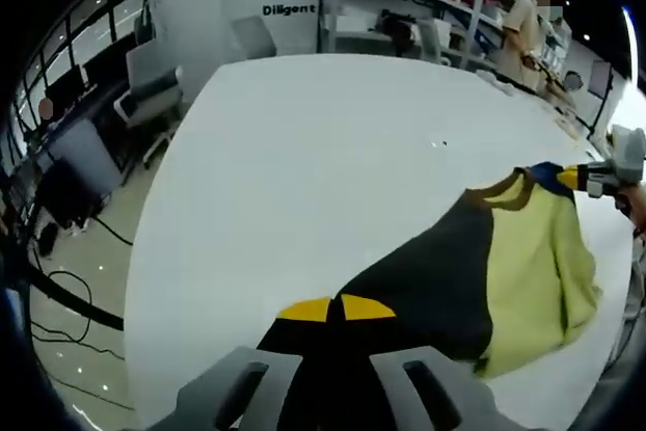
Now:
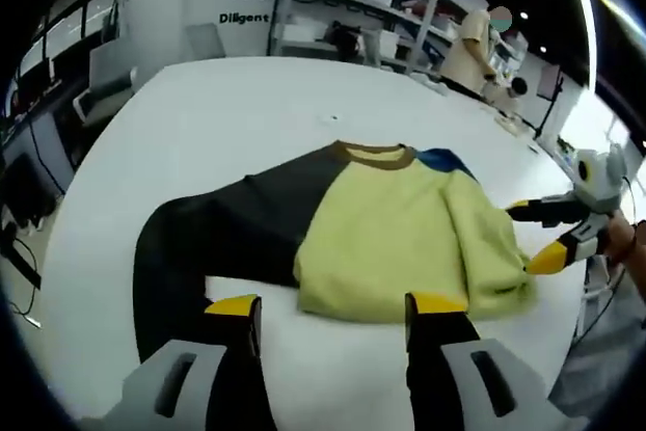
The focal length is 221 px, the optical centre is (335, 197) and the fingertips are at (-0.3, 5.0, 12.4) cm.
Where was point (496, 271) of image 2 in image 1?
[582, 311]
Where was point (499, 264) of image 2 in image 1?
[583, 303]
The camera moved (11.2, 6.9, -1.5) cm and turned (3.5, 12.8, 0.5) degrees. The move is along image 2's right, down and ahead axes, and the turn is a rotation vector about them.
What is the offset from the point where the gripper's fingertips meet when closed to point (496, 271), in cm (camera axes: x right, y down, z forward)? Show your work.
Same point in image 1: (582, 311)
Lens distortion: too large to triangulate
Estimated depth ≈ 17.2 cm
Right of the camera ≈ 16.7 cm
Down from the camera ≈ 7.6 cm
Offset = (right, down, depth) − fingertips = (16.7, 7.6, 17.2) − (-0.3, 5.0, 12.4) = (17.0, 2.6, 4.8) cm
Between the fingers? no
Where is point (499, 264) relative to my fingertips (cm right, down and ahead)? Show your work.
Same point in image 1: (583, 303)
Lens distortion: too large to triangulate
Estimated depth ≈ 17.6 cm
Right of the camera ≈ 17.2 cm
Down from the camera ≈ 7.0 cm
Offset = (right, down, depth) − fingertips = (17.2, 7.0, 17.6) − (-0.3, 5.0, 12.4) = (17.5, 2.0, 5.2) cm
Between the fingers? no
